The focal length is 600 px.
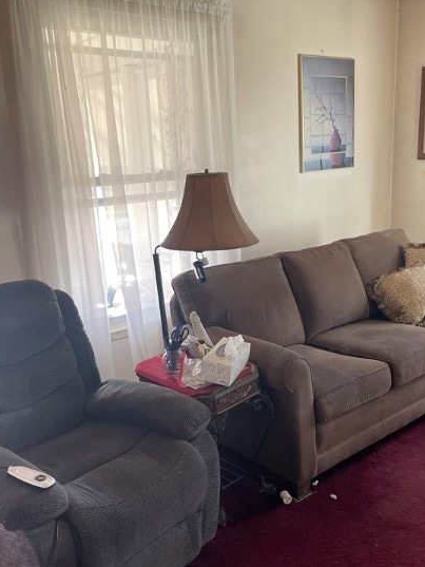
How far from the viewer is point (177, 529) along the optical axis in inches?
79.2

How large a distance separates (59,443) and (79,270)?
98 centimetres

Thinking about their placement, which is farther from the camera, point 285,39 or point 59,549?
point 285,39

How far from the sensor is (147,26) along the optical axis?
3.14m

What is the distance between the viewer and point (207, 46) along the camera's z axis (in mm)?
3412

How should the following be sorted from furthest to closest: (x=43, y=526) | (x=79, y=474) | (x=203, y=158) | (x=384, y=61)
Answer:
(x=384, y=61), (x=203, y=158), (x=79, y=474), (x=43, y=526)

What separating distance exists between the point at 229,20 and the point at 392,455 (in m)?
2.55

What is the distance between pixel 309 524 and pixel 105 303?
1.46 metres

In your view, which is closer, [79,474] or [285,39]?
[79,474]

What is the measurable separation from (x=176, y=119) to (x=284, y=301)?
114 cm

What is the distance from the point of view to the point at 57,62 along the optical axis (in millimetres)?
2814

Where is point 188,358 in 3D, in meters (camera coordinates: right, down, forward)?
(-0.10, 0.32, 2.56)

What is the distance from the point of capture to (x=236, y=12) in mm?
3601

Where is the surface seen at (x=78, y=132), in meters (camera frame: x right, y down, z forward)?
(-0.63, -0.71, 2.90)

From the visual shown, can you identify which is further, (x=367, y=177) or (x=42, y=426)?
(x=367, y=177)

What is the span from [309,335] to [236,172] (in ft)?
3.59

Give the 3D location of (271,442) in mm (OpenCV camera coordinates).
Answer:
(253, 682, 2524)

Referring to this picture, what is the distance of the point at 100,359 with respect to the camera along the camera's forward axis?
122 inches

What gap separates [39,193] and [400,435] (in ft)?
7.03

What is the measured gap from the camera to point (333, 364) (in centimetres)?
272

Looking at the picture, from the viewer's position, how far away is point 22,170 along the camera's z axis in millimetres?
2791

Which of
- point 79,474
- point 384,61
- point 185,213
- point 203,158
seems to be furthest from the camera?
point 384,61

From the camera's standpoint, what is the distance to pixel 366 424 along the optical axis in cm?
272
